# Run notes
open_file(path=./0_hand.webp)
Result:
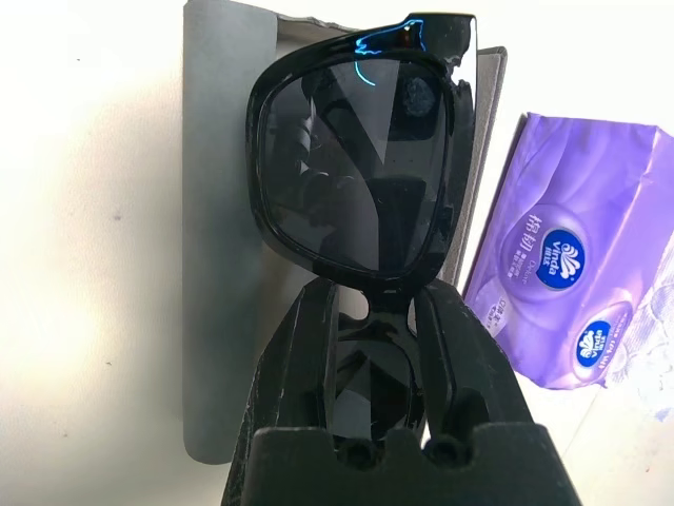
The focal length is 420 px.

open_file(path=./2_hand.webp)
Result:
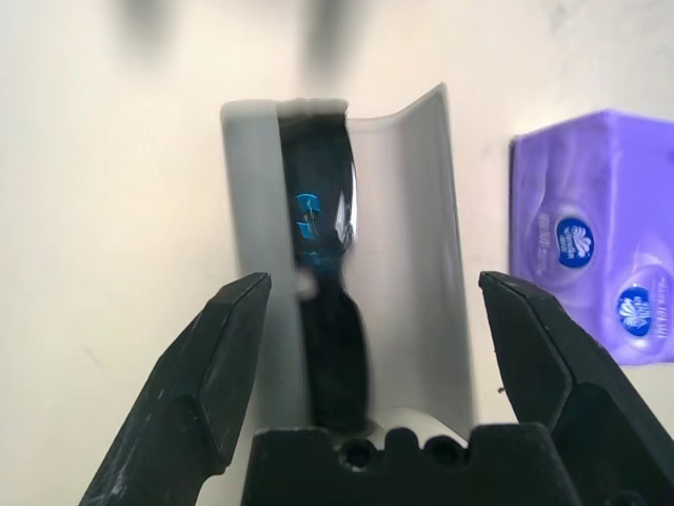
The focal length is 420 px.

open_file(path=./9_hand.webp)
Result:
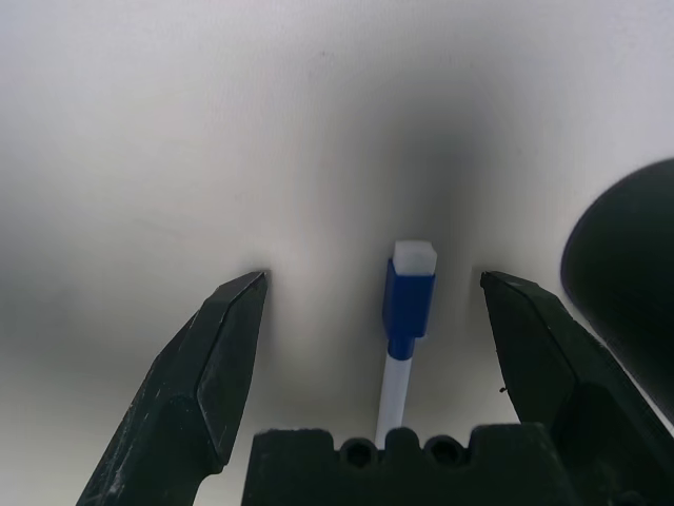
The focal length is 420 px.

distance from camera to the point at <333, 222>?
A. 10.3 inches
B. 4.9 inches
B. 4.9 inches
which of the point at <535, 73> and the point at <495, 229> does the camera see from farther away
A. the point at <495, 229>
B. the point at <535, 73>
A. the point at <495, 229>
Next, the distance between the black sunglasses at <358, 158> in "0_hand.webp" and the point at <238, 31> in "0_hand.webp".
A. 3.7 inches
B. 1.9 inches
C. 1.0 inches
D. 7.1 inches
B. 1.9 inches
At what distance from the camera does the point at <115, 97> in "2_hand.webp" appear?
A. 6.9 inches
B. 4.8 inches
A. 6.9 inches
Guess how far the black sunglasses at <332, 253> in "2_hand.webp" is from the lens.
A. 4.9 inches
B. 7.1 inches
B. 7.1 inches
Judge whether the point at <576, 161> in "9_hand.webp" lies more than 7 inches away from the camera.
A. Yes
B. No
B. No
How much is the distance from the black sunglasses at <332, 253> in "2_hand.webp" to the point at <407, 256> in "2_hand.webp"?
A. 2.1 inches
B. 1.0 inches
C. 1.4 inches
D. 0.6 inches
A. 2.1 inches
